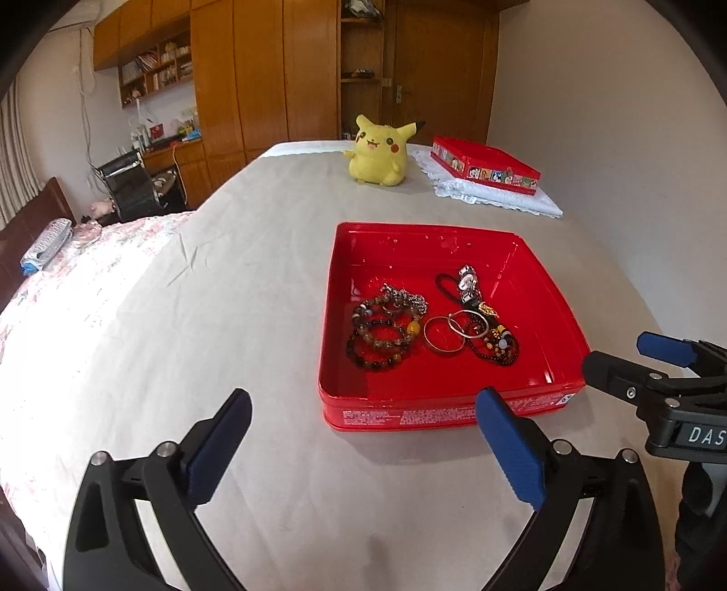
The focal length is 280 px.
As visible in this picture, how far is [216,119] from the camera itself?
1530 millimetres

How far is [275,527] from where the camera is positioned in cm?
16.0

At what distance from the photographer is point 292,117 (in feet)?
5.261

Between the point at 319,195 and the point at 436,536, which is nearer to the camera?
the point at 436,536

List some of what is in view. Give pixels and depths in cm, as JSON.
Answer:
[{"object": "red tin", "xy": [552, 314], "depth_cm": 26.6}, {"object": "bed", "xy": [227, 318], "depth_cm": 30.7}, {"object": "jewelry", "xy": [432, 325], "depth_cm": 30.9}]

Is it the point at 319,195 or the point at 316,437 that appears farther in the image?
the point at 319,195

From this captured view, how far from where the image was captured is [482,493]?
18.1 centimetres

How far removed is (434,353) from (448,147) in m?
0.588

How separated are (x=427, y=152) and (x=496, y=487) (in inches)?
32.99

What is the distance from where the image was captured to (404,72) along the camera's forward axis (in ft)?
5.718

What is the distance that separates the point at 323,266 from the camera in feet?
1.234

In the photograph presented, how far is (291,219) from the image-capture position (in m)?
0.466

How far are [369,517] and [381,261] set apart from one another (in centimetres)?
30.0

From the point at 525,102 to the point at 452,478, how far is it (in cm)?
230.8

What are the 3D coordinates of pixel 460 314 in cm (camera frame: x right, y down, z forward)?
(11.7, 0.7, 32.0)

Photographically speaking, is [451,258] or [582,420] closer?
[582,420]

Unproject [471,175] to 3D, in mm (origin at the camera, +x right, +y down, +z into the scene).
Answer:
(255, -312, 563)

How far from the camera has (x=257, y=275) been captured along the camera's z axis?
36.1cm
